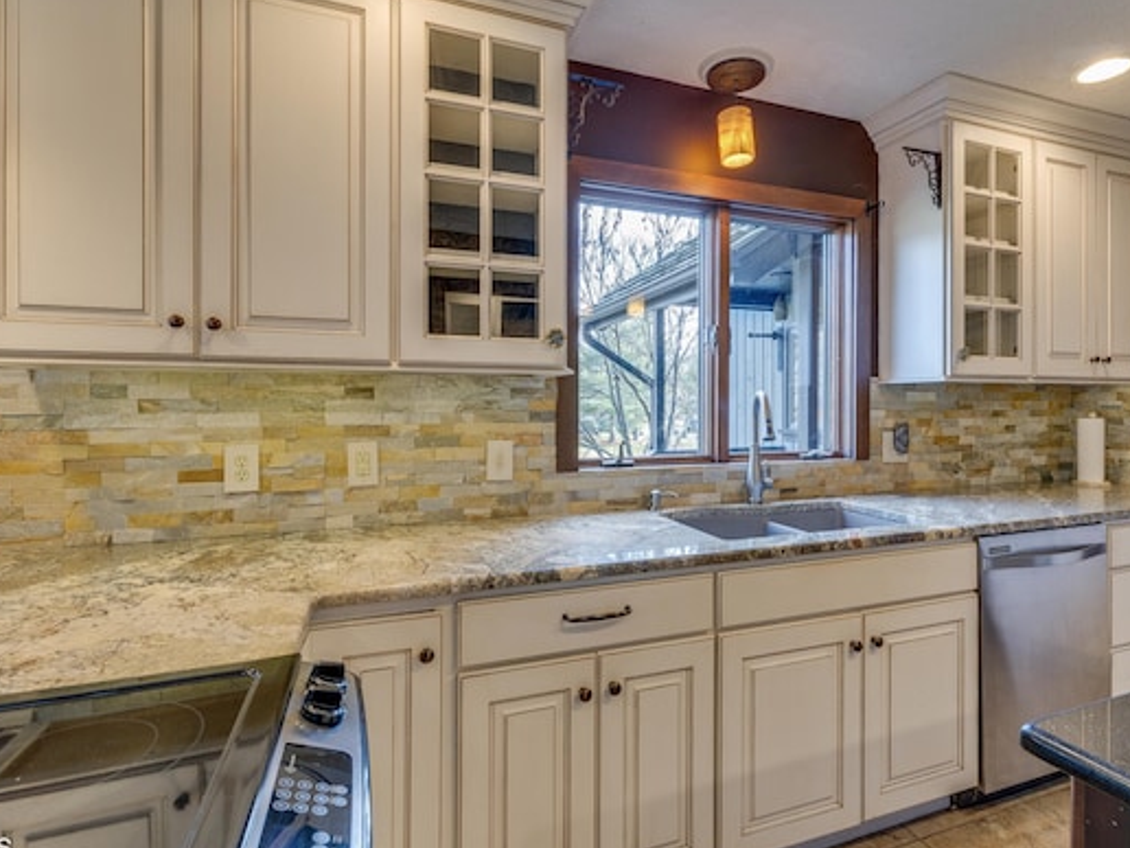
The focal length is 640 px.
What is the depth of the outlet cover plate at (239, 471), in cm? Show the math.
Endpoints: (241, 443), (241, 493)
Actual size ≈ 13.0 cm
Apparent size = 493 − 443 = 50 px
Distance = focal length × actual size / apparent size = 640 × 13.0 / 50 = 166.4 cm
